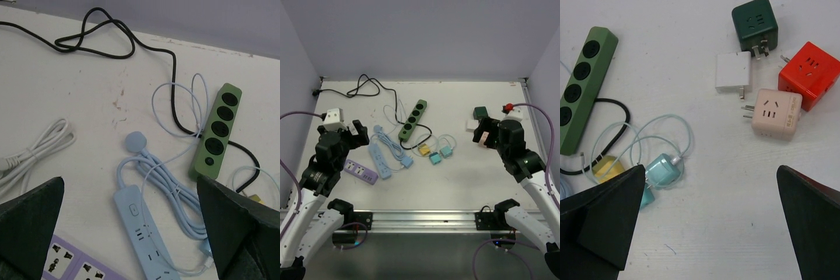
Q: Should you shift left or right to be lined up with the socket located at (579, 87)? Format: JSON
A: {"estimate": "left"}
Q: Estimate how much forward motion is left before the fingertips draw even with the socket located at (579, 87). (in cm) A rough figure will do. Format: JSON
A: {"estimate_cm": 26}
